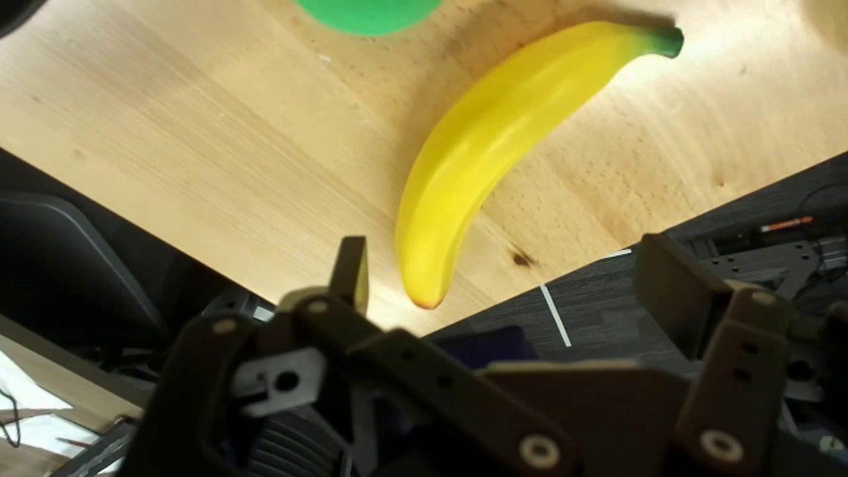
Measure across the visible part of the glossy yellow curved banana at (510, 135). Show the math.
True size: about 13.6 cm
Endpoints: (396, 256), (617, 24)
Size in pixels = sqrt((617 - 396)^2 + (256 - 24)^2) = 320 px
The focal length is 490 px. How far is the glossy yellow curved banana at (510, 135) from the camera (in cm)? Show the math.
Distance from the camera = focal length * true size / size in pixels = 490 * 13.6 / 320 = 20.8 cm
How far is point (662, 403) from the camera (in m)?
0.09
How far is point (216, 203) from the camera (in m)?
0.27
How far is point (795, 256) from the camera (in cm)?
113.7
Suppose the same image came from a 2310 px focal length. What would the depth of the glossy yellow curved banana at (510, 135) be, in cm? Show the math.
Distance from the camera = focal length * true size / size in pixels = 2310 * 13.6 / 320 = 98.2 cm
